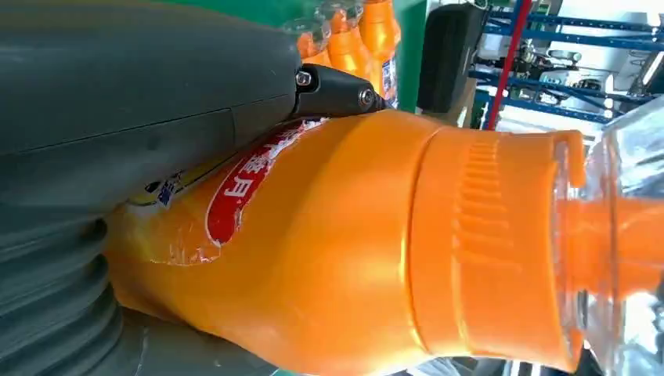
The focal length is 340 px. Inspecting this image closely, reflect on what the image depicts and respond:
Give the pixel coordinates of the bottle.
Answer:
(352,251)

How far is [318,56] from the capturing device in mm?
392
